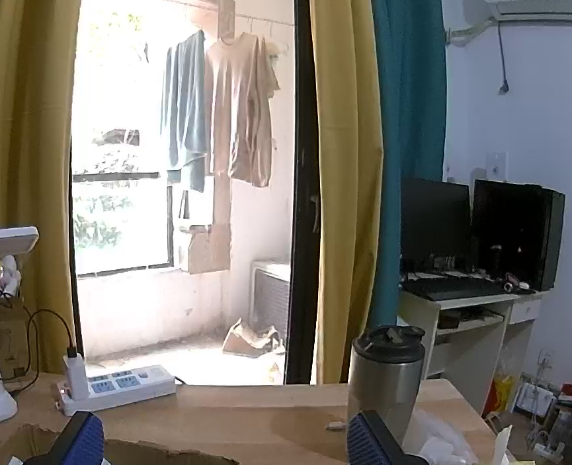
**Check: the spot at (395, 172) nearer than 0.6 meters to camera? Reply YES or NO.**
NO

**Tell me which of the spot at (189, 296) and the spot at (383, 268) is more distant from the lens.**
spot at (189, 296)

**Give me the direct distance from the spot at (406, 464) to the spot at (383, 102). [m] Round it.**
1.2

**Let me know the depth of the spot at (383, 102). [m] Round it.**
1.2

